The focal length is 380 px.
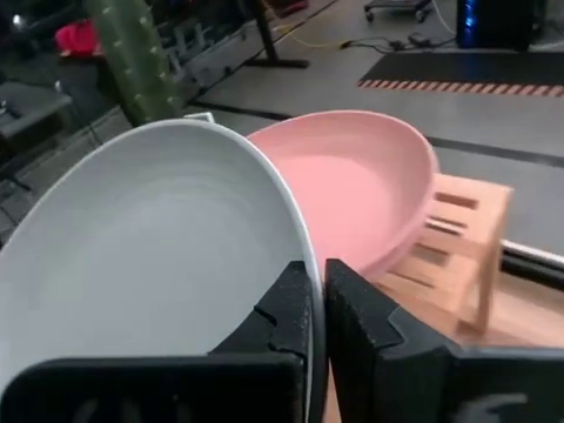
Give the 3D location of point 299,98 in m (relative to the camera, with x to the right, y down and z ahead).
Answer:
(0.127, -0.848, 2.870)

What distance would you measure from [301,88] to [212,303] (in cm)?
302.1

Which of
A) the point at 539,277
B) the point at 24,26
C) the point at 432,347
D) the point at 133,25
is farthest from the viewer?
the point at 24,26

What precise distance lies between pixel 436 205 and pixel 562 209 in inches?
61.19

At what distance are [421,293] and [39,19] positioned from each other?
11.953ft

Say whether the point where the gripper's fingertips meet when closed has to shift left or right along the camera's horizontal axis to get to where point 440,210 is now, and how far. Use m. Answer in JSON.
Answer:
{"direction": "right", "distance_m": 0.100}

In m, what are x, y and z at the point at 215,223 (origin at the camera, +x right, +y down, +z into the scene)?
(-0.025, 0.005, 0.144)

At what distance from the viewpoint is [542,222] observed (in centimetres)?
146.4

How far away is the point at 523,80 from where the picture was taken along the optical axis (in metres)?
2.21

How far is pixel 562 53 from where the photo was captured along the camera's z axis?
7.531 ft

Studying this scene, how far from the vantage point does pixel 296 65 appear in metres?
3.33

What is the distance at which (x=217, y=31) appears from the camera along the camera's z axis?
354.5 centimetres

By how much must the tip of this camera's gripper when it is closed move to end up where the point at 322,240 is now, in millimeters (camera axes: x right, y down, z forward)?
(18, 1, 156)

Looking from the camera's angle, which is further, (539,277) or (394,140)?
(539,277)

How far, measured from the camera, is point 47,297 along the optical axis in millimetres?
159

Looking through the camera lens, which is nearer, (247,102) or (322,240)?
(322,240)

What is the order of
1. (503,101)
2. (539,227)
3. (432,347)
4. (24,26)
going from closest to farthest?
(432,347) < (539,227) < (503,101) < (24,26)

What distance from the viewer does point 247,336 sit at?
0.06 metres

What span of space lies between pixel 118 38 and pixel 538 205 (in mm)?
1646

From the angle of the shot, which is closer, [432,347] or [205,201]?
[432,347]

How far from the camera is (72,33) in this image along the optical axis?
2554 millimetres

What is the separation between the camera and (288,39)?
3838 millimetres

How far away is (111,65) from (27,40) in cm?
320.6

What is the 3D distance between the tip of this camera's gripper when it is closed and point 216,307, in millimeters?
45

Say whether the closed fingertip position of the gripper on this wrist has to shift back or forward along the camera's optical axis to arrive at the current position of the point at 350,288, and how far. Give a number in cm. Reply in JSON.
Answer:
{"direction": "back", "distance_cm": 2.4}

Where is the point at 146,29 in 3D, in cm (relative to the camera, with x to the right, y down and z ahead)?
(-16.1, -21.5, 45.0)

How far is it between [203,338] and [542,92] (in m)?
2.52
